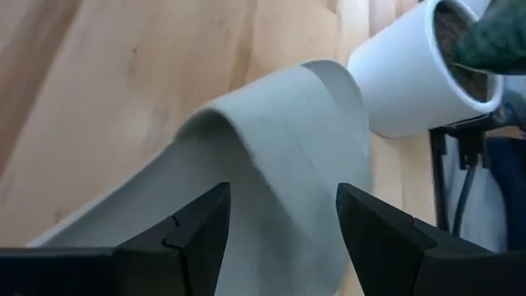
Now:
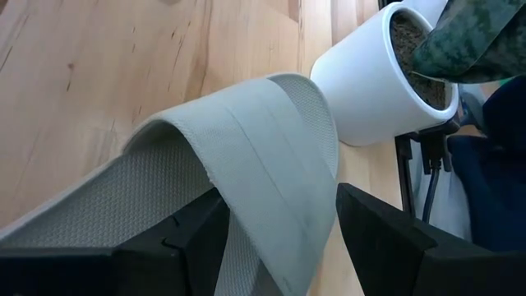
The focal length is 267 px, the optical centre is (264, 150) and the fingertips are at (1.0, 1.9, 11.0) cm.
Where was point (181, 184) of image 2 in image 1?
[228, 171]
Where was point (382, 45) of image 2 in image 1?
[424, 35]
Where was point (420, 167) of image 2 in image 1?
[455, 163]
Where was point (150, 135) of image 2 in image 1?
[200, 123]
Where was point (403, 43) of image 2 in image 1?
[445, 34]
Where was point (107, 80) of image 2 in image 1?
[164, 65]
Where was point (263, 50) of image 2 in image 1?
[302, 40]
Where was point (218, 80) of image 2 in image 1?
[260, 67]
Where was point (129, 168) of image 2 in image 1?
[180, 154]
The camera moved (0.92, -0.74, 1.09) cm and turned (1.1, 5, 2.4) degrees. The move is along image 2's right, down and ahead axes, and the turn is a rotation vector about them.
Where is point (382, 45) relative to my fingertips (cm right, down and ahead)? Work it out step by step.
Same point in image 1: (424, 35)
Lens distortion: small
With the camera's turn undone = (424, 35) rotated by (-1.1, -5, -2.4) degrees = (388, 40)
Shift in x = 388 - 382 = 6 px, too small to triangulate
Estimated depth ≈ 17.3 cm
Right of the camera = (x - centre x) · depth / focal length = (382 - 264) · 17.3 / 267 = 7.6 cm
Down from the camera = (y - centre y) · depth / focal length = (45 - 150) · 17.3 / 267 = -6.8 cm
From the fingertips = (right, down, depth) - fingertips = (7.6, -6.8, 17.3) - (1.0, 1.9, 11.0) = (6.6, -8.7, 6.3) cm
Would closing now pinch that exact spot? no
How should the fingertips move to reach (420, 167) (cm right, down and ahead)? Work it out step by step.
Same point in image 1: (455, 163)
Lens distortion: small
With the camera's turn undone = (455, 163) rotated by (-1.1, -5, -2.4) degrees = (422, 160)
Shift in y = 160 - 167 = -7 px, too small to triangulate
Estimated depth ≈ 28.9 cm
Right of the camera = (x - centre x) · depth / focal length = (420 - 264) · 28.9 / 267 = 16.9 cm
Down from the camera = (y - centre y) · depth / focal length = (167 - 150) · 28.9 / 267 = 1.8 cm
From the fingertips = (right, down, depth) - fingertips = (16.9, 1.8, 28.9) - (1.0, 1.9, 11.0) = (15.9, -0.1, 17.9) cm
Would closing now pinch that exact spot? no
